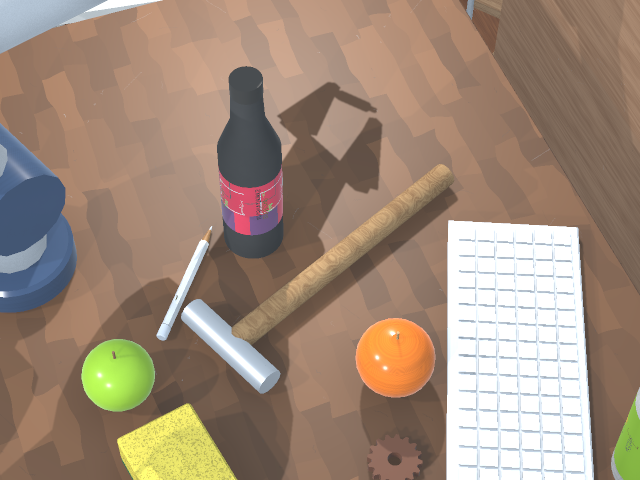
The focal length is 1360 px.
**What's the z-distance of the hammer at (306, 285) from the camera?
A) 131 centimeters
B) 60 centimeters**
A

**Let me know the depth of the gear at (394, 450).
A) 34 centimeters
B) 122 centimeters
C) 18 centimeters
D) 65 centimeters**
B

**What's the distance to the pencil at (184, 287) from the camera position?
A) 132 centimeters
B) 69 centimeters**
A

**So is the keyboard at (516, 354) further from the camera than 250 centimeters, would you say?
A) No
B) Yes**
A

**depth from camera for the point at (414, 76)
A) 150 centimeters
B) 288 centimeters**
A

